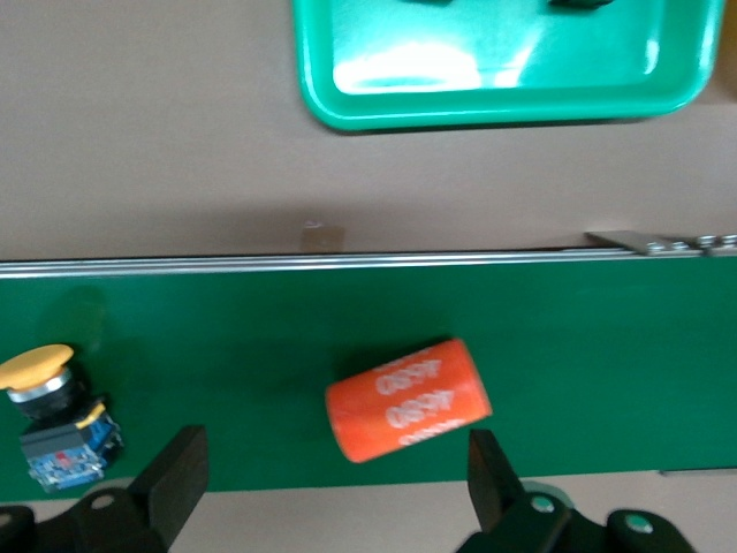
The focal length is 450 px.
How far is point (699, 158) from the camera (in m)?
0.310
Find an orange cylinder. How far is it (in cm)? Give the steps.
Location: (408, 399)
Opposite edges: (331, 428), (477, 374)
Size in pixels = sqrt((477 - 331)**2 + (428 - 374)**2) = 156 px
True size ~ 8.2 cm
Distance = focal length * true size / size in pixels = 450 * 8.2 / 156 = 23.7 cm
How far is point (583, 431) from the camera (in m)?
0.285
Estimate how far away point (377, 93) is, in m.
0.287
